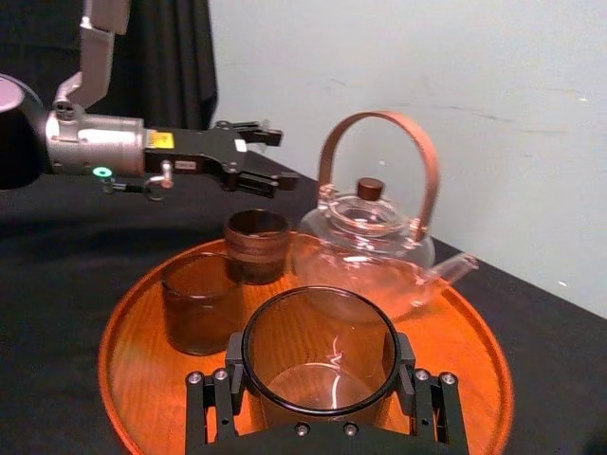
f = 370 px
In camera coordinates, pixel 71,245 has a depth of 453 millimeters.
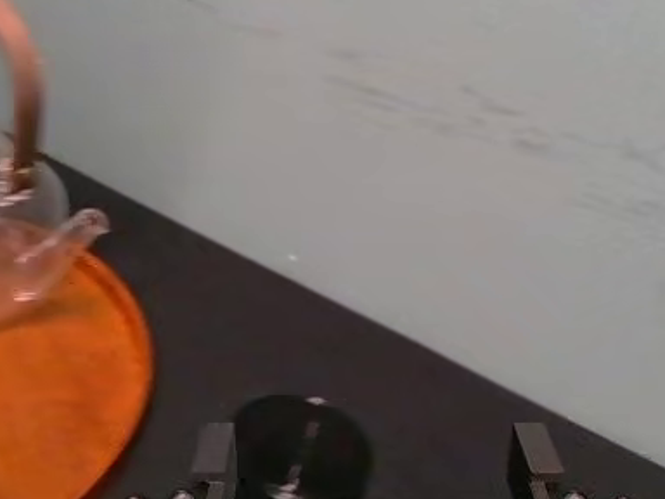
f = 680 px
In camera coordinates, pixel 402,14 has a depth of 461 millimeters.
